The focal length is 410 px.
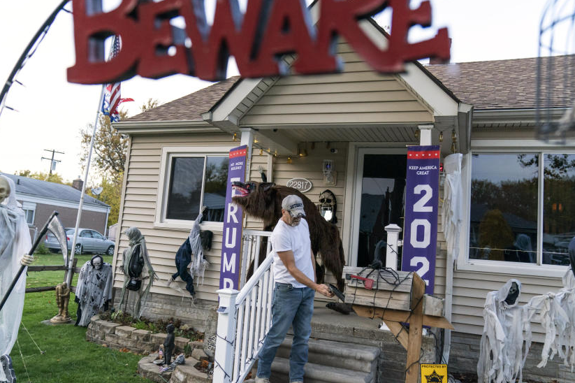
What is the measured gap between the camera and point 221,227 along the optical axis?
7590mm

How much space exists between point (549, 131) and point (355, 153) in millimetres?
5406

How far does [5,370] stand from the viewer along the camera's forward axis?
3.42 meters

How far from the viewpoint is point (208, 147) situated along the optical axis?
26.3ft

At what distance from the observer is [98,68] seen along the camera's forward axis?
2.15 meters

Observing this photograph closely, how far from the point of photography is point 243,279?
19.5 ft

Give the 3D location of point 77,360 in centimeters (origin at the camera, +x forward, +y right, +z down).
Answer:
(590, -301, 241)

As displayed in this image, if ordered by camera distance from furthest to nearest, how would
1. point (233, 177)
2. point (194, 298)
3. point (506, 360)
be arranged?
point (194, 298) > point (233, 177) > point (506, 360)

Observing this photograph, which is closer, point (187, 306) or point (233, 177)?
point (233, 177)

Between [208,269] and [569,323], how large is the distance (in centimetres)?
550

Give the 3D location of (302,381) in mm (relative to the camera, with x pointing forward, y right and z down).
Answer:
(3850, 138, 1787)

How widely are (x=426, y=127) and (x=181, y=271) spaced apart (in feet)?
15.9

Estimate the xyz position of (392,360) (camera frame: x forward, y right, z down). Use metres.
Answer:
(4.45, 1.14, 1.84)

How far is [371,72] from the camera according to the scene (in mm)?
5099

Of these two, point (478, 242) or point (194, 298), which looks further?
point (194, 298)

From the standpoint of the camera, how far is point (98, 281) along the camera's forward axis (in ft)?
26.0

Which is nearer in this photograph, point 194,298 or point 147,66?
point 147,66

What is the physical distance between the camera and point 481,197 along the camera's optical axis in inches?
246

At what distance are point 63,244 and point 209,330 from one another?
2.15 metres

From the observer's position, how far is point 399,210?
262 inches

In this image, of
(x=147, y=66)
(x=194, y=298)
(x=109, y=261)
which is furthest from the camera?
(x=109, y=261)

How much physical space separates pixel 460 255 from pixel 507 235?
77 cm

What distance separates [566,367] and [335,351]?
11.1 feet
